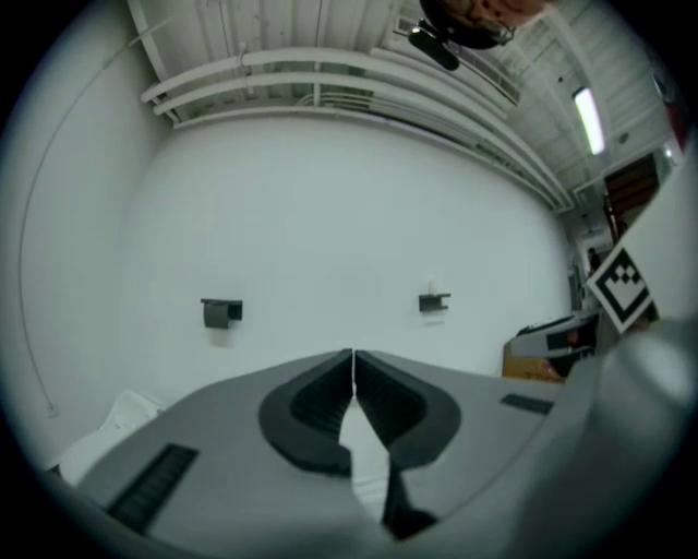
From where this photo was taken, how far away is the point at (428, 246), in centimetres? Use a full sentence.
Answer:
Looking through the camera, the point at (428, 246) is about 102.4 cm away.
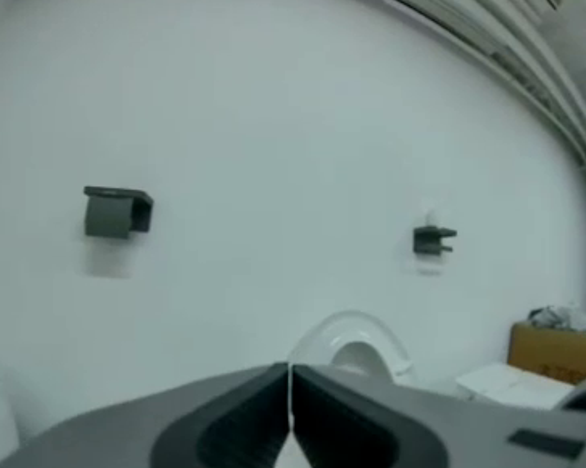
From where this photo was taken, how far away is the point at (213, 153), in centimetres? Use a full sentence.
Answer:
Looking through the camera, the point at (213, 153) is about 76.2 cm away.
